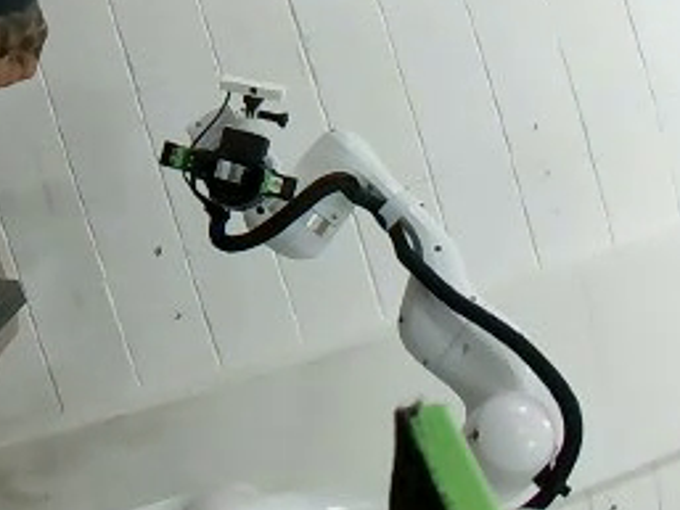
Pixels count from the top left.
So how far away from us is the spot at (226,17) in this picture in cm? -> The depth of the spot at (226,17) is 199 centimetres.
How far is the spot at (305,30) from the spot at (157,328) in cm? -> The direct distance between the spot at (305,30) and the spot at (157,328) works out to 73 centimetres.
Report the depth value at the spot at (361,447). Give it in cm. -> Measured from the camera, the spot at (361,447) is 213 centimetres away.
